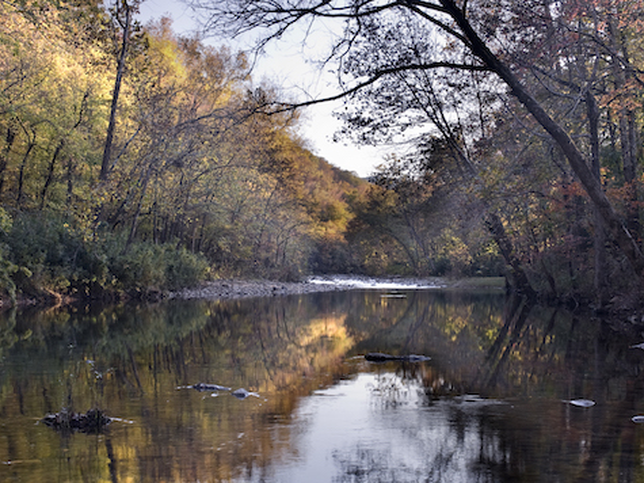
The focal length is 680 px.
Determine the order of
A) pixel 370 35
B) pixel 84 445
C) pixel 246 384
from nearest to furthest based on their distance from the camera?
pixel 84 445 → pixel 246 384 → pixel 370 35

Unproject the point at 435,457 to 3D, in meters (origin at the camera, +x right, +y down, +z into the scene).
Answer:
(0.84, 1.59, 4.96)

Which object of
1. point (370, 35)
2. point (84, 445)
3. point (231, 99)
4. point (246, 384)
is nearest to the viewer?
point (84, 445)

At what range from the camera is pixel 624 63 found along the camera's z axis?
1318cm

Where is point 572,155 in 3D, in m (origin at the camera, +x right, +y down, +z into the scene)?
(4.76, -1.64, 12.69)

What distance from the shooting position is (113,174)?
2500 centimetres

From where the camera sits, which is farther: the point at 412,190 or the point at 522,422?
the point at 412,190

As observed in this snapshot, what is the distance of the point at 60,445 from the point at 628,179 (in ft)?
59.5

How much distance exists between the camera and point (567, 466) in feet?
15.0

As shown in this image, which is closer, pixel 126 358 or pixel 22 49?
pixel 126 358

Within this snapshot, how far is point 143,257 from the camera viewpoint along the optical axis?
968 inches

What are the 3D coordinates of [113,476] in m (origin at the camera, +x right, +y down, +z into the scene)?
(-1.34, 1.51, 4.45)

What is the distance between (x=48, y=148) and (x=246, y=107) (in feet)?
57.2

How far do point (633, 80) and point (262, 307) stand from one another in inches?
503

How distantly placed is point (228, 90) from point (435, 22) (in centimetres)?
2327

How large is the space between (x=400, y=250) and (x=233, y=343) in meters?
48.0

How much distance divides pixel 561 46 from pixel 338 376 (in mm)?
8566

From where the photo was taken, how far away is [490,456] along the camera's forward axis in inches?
193

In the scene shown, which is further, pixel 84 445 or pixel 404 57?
pixel 404 57

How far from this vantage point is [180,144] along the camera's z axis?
83.3 ft

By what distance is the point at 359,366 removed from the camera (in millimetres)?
9610

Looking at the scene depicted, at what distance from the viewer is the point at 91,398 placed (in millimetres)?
7015

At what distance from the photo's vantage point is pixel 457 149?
881 inches
